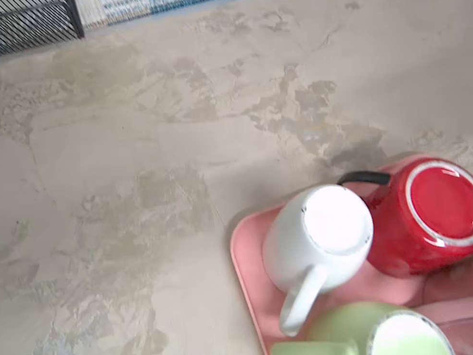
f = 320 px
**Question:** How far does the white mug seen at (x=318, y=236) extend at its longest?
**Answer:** 105 mm

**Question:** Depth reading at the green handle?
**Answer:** 226 mm

